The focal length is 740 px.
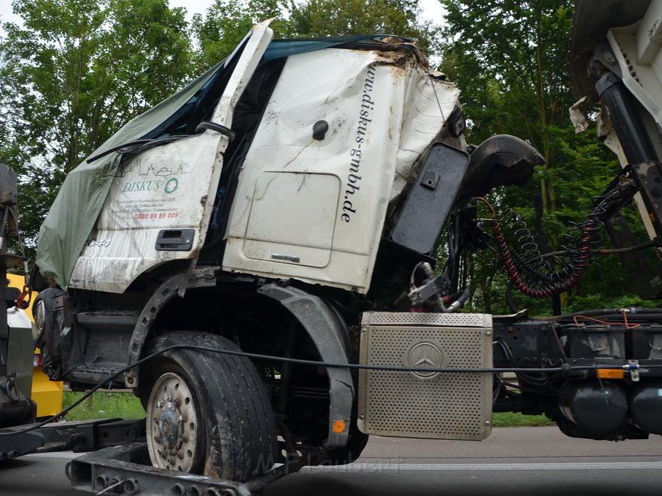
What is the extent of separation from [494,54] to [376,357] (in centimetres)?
1195

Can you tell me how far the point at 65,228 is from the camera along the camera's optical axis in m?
5.06

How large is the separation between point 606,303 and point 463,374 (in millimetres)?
4986

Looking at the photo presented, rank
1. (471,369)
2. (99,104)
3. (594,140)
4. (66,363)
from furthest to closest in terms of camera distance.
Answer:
1. (99,104)
2. (594,140)
3. (66,363)
4. (471,369)

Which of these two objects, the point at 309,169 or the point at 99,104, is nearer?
the point at 309,169

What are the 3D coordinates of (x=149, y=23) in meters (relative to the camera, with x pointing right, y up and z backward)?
(-5.77, 7.12, -23.36)

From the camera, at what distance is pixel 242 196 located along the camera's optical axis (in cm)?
459

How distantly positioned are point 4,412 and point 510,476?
3.96 metres

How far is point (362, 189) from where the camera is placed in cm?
438

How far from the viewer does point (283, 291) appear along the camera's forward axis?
4.37m

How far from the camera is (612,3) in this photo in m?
4.82

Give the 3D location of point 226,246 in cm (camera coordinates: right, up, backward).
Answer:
(-65, 1, -457)

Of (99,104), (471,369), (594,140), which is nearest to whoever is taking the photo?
(471,369)

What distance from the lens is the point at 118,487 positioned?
14.3ft

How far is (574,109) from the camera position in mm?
5750

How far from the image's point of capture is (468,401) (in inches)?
160

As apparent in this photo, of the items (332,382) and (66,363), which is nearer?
(332,382)

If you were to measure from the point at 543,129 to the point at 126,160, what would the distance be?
991 cm

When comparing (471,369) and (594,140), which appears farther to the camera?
(594,140)

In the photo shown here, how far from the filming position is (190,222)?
4408mm

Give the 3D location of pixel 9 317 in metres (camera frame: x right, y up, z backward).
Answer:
(-2.88, -0.62, -6.62)

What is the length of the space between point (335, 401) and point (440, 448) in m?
3.63

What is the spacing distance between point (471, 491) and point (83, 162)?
3.77 meters
